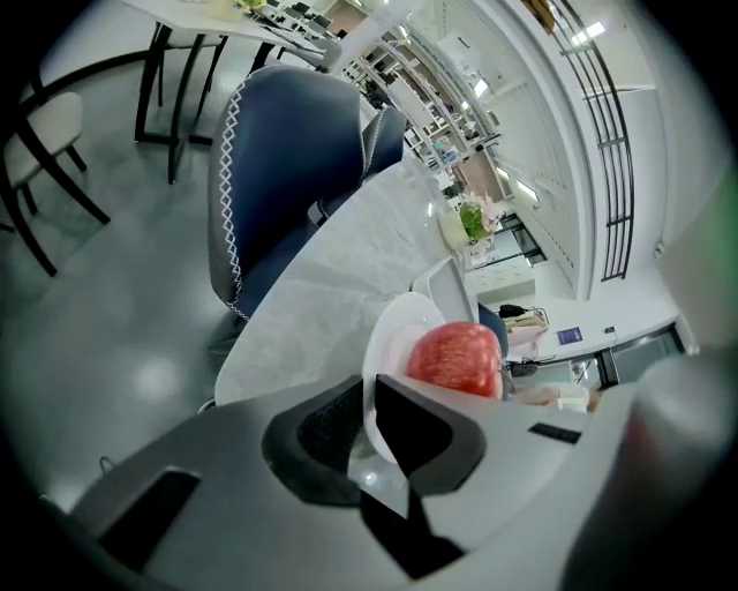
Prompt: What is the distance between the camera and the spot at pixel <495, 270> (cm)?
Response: 370.6 cm.

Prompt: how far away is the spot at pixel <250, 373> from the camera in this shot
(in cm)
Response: 10.9 cm.

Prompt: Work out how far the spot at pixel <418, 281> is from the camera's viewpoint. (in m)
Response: 0.292 m.

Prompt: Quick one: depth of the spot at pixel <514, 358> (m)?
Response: 2.394 m.

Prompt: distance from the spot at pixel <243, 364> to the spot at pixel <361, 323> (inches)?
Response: 4.9 in.

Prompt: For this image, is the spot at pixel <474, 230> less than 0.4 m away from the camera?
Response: No.

